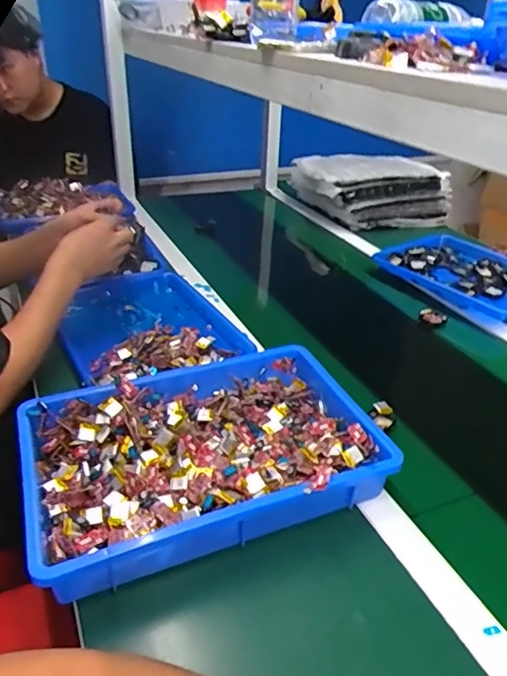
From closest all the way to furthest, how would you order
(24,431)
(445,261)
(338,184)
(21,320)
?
(24,431) → (21,320) → (445,261) → (338,184)

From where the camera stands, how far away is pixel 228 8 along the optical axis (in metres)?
0.982

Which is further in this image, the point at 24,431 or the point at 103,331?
the point at 103,331

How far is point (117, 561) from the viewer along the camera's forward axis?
0.453 m

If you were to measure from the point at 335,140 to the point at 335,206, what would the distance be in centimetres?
37.8

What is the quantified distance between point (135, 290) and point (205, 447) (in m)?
0.445

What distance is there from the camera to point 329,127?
1.474 m

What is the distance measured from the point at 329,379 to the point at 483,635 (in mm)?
352

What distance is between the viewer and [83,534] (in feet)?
1.630

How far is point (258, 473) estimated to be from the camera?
0.544m

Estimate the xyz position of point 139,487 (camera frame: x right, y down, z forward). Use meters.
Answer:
(-0.114, 0.149, 0.532)

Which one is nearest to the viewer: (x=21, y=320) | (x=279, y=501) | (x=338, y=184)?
(x=279, y=501)

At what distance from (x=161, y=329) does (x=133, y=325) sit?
9.1cm

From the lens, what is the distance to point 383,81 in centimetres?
46.4

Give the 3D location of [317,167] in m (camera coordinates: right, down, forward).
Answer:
(0.158, -0.419, 1.302)

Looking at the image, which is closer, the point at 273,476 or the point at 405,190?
the point at 273,476

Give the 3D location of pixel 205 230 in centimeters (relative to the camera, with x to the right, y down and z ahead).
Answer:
(-12.0, -26.7, 131.8)

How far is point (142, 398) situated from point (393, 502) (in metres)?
0.312

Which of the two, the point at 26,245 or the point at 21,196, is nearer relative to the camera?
the point at 26,245

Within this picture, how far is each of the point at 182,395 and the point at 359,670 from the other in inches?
13.57

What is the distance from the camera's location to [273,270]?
1.643m

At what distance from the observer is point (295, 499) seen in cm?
50.8

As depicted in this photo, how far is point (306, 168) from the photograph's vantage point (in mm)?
1331
